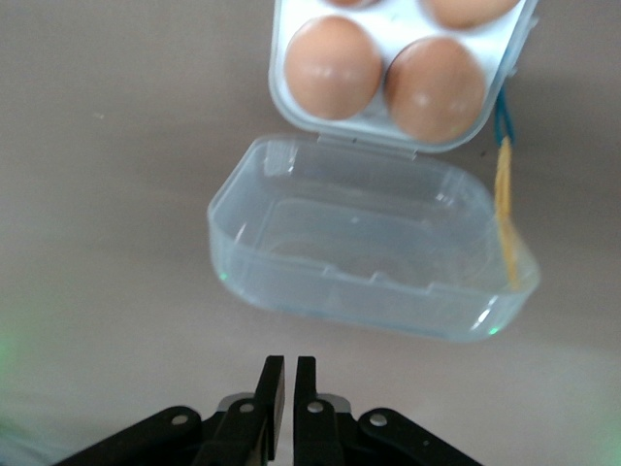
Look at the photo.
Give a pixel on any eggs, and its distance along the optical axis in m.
332,69, 0.157 metres
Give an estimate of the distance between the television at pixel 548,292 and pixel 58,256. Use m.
no television in this image
